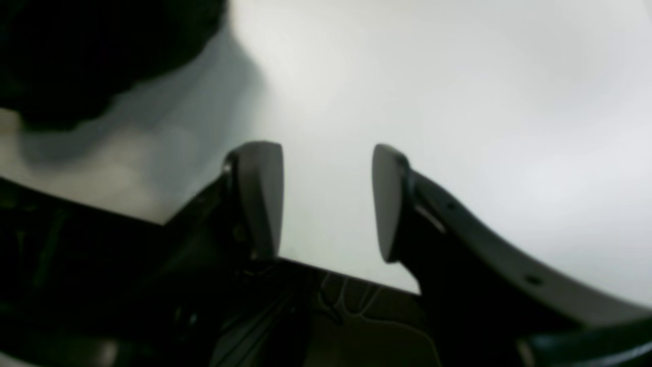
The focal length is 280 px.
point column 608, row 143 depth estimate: 0.182 m
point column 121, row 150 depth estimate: 0.203 m
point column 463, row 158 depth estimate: 0.186 m
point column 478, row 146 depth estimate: 0.187 m
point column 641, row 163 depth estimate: 0.178 m
